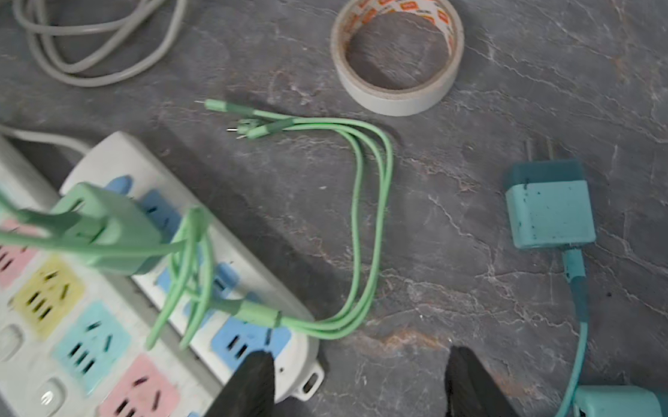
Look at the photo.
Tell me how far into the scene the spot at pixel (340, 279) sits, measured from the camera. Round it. Approx. 26 cm
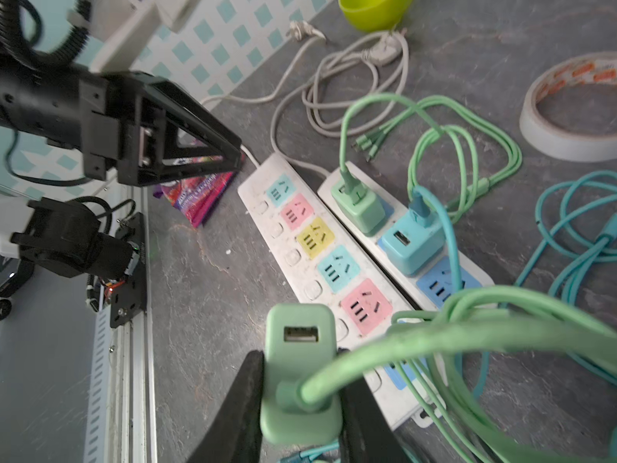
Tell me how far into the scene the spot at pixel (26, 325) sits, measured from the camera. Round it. Approx. 54 cm
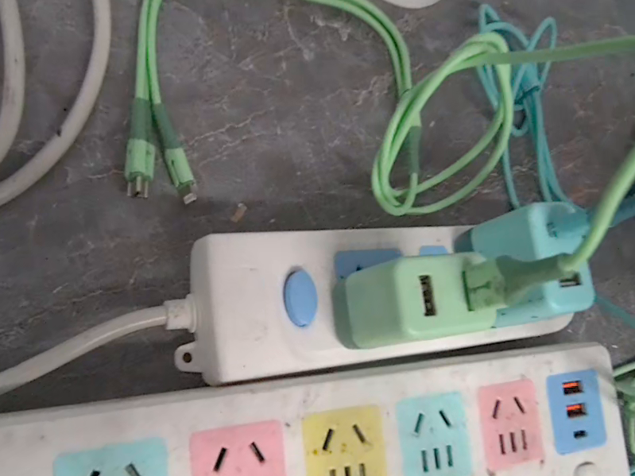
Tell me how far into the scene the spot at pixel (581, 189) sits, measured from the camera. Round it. Approx. 33 cm
